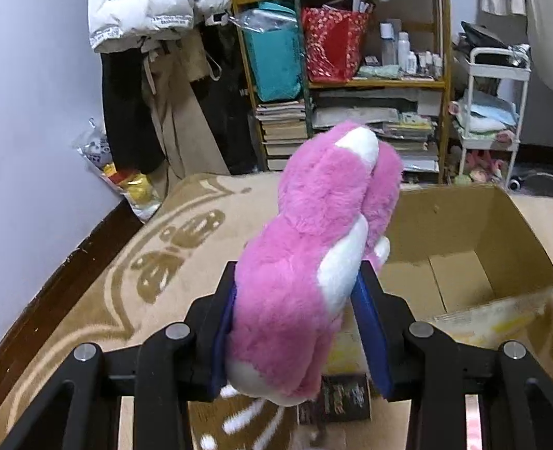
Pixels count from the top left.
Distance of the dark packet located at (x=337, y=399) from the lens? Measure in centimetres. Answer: 25.4 cm
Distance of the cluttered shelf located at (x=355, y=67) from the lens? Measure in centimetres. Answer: 93.7 cm
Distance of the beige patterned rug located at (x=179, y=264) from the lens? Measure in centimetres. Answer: 45.8 cm
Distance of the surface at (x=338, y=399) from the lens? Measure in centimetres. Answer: 25.4 cm
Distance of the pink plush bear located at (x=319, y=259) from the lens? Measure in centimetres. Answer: 9.9 cm
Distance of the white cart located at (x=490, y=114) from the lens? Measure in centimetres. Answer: 77.1 cm
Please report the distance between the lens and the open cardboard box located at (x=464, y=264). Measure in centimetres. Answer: 34.9 cm
